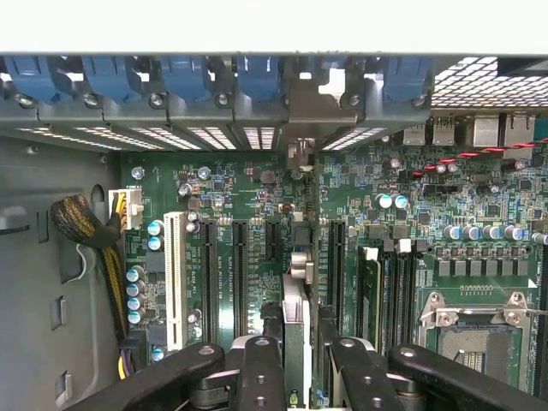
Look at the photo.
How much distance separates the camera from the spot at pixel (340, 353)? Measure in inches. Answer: 3.8 inches
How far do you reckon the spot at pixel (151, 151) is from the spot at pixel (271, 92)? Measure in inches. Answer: 5.4 inches
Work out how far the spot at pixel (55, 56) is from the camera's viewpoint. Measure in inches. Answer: 3.6 inches
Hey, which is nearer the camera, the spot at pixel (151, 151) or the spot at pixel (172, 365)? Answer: the spot at pixel (172, 365)
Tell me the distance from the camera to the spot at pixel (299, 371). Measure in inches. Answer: 5.1 inches
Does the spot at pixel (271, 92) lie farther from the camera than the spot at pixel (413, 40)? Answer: yes
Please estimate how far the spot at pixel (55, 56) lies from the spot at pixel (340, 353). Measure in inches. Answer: 4.5 inches
